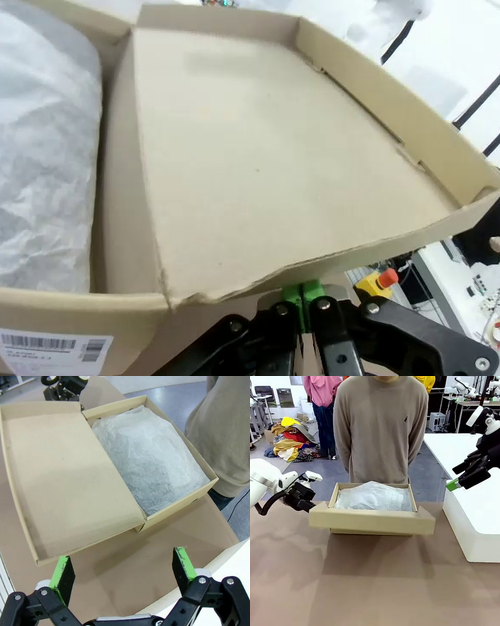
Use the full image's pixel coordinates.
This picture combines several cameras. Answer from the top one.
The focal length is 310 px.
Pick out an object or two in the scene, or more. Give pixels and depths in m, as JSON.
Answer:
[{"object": "white barcode label", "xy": [52, 347], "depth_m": 0.097}, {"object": "lid", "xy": [286, 154], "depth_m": 0.205}]

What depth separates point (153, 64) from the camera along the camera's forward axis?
23.0 centimetres

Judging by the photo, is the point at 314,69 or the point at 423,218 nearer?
the point at 423,218

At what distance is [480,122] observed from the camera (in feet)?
4.774

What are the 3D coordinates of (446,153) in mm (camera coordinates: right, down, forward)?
(147, -28, 200)

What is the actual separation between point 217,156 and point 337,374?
138 millimetres

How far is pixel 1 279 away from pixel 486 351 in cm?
19.6

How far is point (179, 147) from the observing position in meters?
0.174

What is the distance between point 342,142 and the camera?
0.768 ft

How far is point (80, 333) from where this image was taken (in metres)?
0.093

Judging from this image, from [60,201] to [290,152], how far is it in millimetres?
153

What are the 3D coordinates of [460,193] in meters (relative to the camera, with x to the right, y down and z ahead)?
(0.155, 0.002, 0.191)

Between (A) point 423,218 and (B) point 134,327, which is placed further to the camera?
(A) point 423,218

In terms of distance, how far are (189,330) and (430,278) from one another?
96.1 cm

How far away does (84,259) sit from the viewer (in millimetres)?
162

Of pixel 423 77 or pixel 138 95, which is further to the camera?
pixel 423 77

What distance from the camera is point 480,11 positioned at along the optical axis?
1.461m

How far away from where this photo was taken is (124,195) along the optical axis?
165 millimetres
